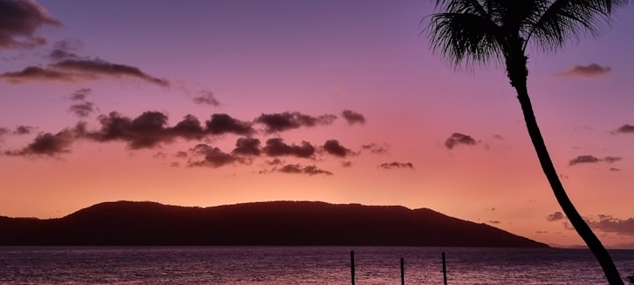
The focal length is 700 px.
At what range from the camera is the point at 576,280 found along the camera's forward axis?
7720 centimetres

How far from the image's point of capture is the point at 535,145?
16858 millimetres

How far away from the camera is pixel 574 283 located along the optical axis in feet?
232

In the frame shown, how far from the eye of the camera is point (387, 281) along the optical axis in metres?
77.7

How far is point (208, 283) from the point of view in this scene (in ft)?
237

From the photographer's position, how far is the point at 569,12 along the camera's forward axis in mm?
17210

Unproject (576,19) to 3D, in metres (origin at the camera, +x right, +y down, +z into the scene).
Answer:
(6.42, -3.04, 17.13)

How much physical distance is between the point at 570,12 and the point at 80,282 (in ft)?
223

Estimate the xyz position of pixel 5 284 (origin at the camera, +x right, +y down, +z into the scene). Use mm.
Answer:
(-31353, 14312, 72462)

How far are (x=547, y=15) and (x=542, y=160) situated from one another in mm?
3641

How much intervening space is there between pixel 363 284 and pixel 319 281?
22.9ft

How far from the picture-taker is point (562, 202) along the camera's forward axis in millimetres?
16639

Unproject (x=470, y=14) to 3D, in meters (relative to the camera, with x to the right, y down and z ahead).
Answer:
(3.85, -3.21, 17.46)

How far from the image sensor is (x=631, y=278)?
18086mm

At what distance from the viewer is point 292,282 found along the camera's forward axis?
240 feet
